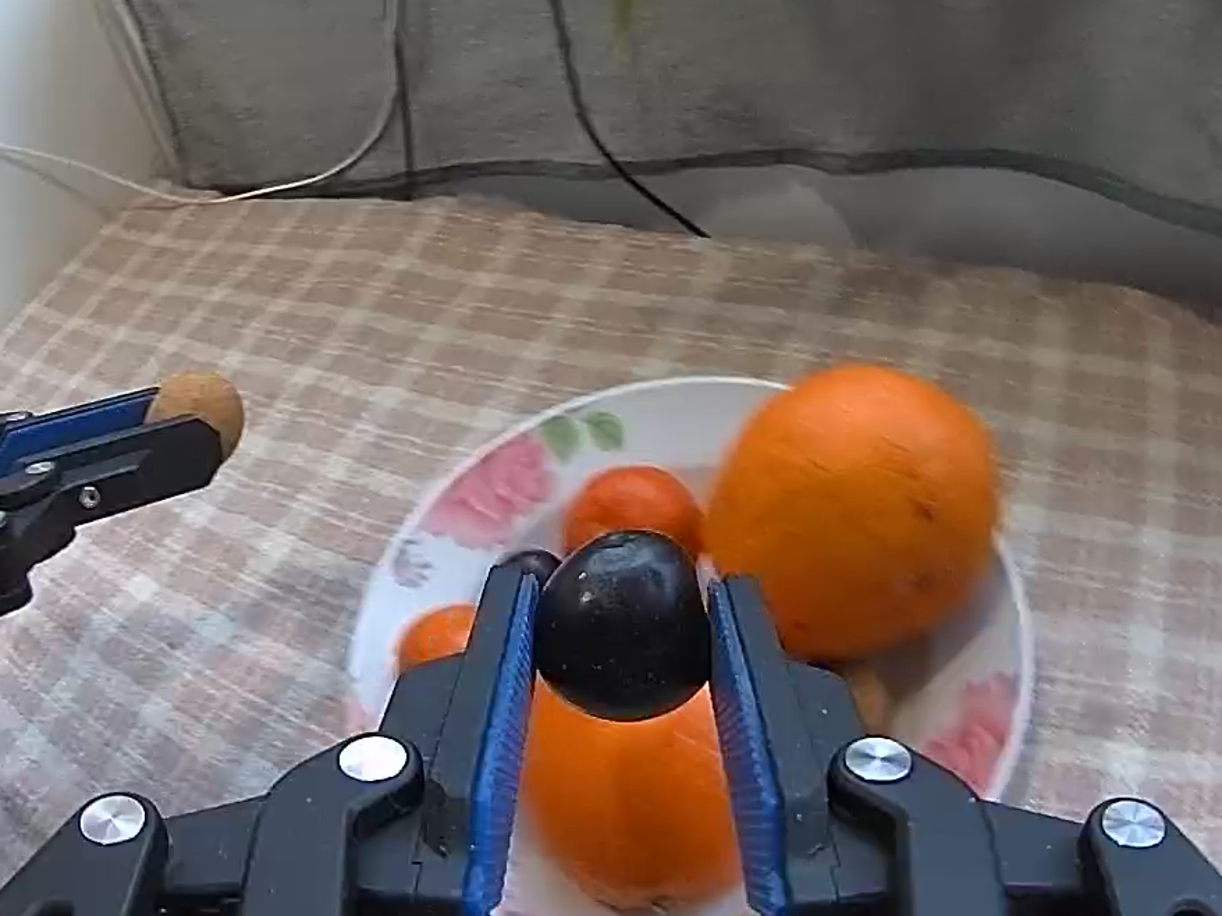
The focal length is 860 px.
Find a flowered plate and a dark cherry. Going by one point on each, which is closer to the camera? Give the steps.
Flowered plate: at (958, 684), depth ≈ 19.6 cm
Dark cherry: at (618, 609), depth ≈ 11.0 cm
Comparison: 11.0 < 19.6
Closer to the camera: dark cherry
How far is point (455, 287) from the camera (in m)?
0.386
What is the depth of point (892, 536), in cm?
17.0
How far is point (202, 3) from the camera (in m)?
0.422
